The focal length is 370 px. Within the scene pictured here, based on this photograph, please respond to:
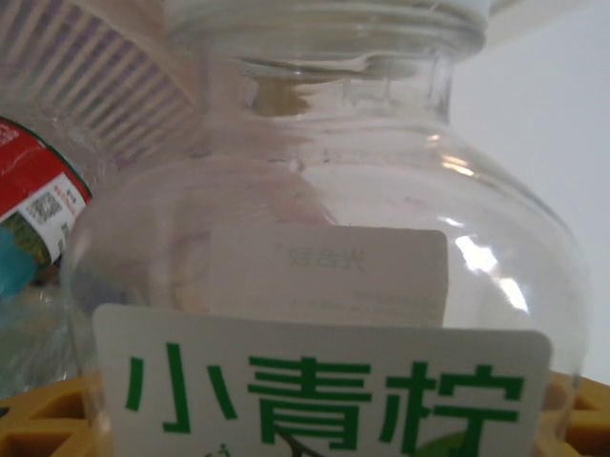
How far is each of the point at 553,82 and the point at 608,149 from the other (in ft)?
0.248

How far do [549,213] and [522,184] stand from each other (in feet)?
0.131

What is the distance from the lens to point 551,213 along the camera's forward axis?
0.348 meters

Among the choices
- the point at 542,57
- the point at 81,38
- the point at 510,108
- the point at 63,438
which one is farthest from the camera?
the point at 510,108

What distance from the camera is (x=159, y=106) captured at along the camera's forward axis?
16.1 cm

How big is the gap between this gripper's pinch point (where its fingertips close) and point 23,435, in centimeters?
5.7

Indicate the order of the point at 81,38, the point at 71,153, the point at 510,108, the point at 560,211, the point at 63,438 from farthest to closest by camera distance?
the point at 560,211 > the point at 510,108 > the point at 71,153 > the point at 81,38 > the point at 63,438

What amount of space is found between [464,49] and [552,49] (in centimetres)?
6.4

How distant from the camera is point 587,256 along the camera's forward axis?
0.365 m

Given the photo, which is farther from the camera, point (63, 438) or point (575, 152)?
point (575, 152)

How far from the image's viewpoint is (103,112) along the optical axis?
0.159 m

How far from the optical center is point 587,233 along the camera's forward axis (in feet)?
1.157

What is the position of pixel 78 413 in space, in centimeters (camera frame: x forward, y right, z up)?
(6.9, -4.2, -3.5)

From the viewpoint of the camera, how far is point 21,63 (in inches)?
5.36

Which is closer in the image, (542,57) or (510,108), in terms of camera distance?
(542,57)

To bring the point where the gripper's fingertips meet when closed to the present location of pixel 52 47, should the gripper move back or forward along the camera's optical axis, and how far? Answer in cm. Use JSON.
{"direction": "forward", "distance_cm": 3.9}

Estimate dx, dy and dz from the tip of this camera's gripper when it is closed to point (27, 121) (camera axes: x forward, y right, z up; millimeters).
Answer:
(53, -111, 76)

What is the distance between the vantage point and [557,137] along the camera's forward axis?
0.313 m

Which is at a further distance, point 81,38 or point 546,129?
point 546,129

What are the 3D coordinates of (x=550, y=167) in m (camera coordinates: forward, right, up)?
(0.329, 0.223, 0.053)

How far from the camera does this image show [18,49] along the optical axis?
0.131 meters

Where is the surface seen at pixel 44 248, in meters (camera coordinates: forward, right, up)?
(0.142, -0.099, -0.008)

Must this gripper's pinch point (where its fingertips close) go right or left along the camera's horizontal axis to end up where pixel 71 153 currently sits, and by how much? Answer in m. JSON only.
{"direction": "left", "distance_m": 0.097}

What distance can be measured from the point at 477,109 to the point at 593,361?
0.353 m

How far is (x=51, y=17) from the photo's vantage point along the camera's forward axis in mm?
123

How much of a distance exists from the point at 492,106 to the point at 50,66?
31.8 cm

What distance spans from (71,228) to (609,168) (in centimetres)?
39.6
